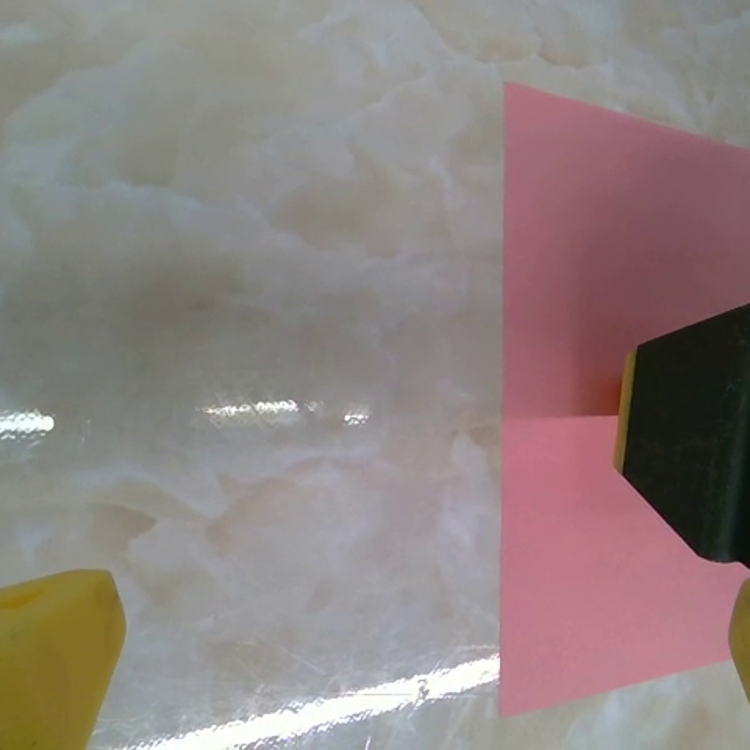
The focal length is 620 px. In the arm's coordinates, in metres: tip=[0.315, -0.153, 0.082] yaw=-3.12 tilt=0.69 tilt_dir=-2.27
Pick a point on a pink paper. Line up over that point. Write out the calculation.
Pink paper: pixel (646, 227)
Where the gripper would land: (293, 526)
Error right in the picture ~ 0.117 m
Error up in the picture ~ 0.091 m
Picture right, in the arm's axes = (cos(yaw), sin(yaw)) = (cos(-3.12), sin(-3.12)) = (-1.000, -0.022)
Picture up, in the arm's axes = (-sin(yaw), cos(yaw)) = (0.022, -1.000)
Move = error right * picture right + error up * picture up = 0.117 * (-1.000, -0.022) + 0.091 * (0.022, -1.000) = (-0.115, -0.094) m
New position = tip + move = (0.315, -0.153) + (-0.115, -0.094) = (0.200, -0.247) m
Length of the move = sqrt((-0.115)**2 + (-0.094)**2) = 0.149 m
Lined up before moving (within 0.02 m)? 0.149 >= 0.02, so no
